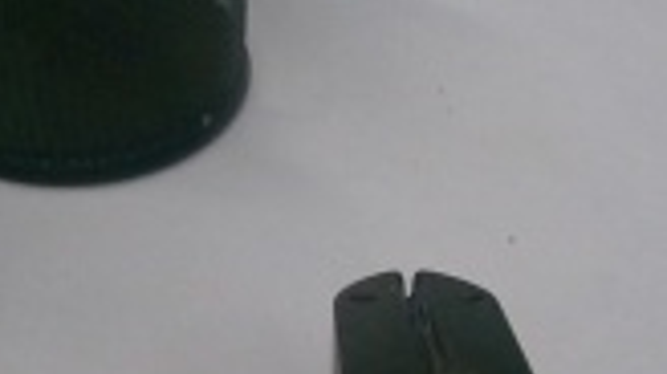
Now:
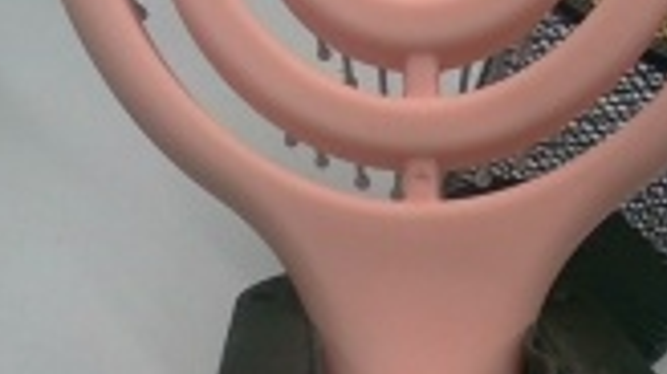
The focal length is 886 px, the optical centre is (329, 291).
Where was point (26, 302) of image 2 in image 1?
out of view
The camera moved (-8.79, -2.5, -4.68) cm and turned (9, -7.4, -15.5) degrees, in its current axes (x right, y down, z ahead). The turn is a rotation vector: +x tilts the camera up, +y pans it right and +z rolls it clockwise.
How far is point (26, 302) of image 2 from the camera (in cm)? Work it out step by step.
In image 1: out of view, so can't triangulate
Depth by eye ≈ 22.7 cm
